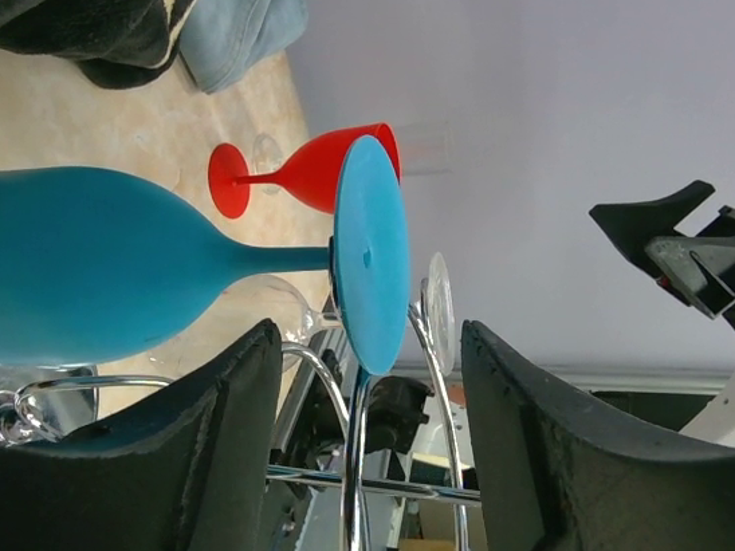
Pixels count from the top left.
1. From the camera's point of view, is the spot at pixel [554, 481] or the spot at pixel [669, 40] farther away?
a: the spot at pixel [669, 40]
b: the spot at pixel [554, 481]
a
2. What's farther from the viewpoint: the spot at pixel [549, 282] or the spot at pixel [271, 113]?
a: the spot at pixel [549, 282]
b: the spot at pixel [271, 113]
a
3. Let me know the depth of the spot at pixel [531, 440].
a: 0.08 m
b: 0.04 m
a
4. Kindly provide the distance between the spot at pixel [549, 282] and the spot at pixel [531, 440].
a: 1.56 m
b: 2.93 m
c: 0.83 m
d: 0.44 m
c
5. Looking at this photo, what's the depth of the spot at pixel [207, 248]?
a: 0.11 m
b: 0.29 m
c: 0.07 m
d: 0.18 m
d
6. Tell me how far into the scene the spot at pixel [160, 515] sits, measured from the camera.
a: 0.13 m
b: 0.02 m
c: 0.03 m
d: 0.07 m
d
